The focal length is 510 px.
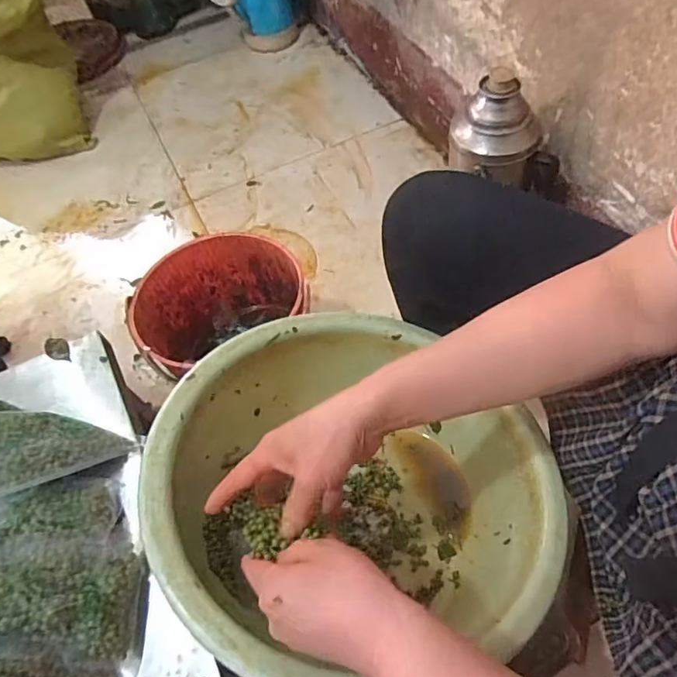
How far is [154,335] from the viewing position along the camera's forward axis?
0.972 metres

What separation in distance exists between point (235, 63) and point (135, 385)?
1.170 metres

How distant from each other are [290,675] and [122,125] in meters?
1.659

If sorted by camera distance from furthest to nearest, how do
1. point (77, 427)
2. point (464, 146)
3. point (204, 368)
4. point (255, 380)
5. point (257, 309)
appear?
point (257, 309), point (464, 146), point (255, 380), point (204, 368), point (77, 427)

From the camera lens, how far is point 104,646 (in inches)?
14.10

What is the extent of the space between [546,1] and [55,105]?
1.353m

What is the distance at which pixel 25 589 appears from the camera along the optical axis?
0.350m

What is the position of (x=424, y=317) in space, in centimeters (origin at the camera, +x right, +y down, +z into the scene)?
(10.3, -1.9, 58.0)

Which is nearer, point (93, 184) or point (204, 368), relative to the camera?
point (204, 368)

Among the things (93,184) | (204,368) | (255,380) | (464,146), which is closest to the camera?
(204,368)

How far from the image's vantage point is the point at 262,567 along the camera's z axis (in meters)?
0.353

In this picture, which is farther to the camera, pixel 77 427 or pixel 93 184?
pixel 93 184

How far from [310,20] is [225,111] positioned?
1.520 feet

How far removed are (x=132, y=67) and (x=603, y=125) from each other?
161.0 centimetres

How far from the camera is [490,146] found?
832 mm

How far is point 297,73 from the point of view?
1719 mm

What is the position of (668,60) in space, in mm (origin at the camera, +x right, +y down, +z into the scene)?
(432, -357, 648)

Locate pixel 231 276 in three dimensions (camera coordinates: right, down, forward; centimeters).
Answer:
(-18.3, -10.3, 97.9)

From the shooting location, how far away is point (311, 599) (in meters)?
0.311

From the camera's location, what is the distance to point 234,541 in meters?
0.508

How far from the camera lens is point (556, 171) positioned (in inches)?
35.66

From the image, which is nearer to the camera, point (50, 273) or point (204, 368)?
point (204, 368)

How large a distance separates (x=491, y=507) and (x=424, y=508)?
3.15 inches
